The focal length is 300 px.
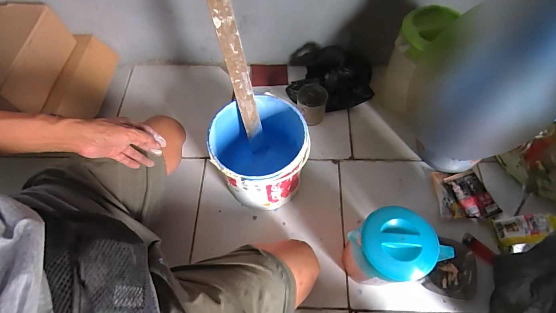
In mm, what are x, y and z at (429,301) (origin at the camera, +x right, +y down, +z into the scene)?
(287, 273, 566)

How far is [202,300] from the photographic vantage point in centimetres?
39.3

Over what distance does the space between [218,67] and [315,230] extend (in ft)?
1.655

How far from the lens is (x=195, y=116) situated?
2.432 feet

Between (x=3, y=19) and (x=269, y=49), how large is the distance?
0.606m

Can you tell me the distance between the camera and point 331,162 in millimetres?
701

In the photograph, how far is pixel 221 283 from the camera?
1.424ft

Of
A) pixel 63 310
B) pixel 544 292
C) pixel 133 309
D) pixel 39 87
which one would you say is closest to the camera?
pixel 63 310

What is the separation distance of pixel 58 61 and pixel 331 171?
0.662 meters

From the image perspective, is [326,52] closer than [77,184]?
No

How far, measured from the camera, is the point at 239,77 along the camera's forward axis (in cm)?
53.0

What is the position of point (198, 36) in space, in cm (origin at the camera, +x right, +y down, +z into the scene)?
(-19.9, -29.8, 74.6)

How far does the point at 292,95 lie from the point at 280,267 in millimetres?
417

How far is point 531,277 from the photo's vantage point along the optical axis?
44.3 centimetres

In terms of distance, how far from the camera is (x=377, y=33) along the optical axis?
0.772 meters

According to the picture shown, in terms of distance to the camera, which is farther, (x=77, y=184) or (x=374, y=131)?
(x=374, y=131)

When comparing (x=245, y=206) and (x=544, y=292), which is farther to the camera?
(x=245, y=206)

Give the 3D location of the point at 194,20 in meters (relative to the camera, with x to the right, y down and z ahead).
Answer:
(-0.194, -0.315, 0.696)

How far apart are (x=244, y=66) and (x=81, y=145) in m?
0.276

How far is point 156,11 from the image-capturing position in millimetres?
665

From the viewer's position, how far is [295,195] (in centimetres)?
67.7

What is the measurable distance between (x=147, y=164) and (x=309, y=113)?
0.362 metres

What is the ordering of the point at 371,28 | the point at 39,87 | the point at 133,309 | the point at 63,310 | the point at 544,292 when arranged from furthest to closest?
the point at 371,28, the point at 39,87, the point at 544,292, the point at 133,309, the point at 63,310
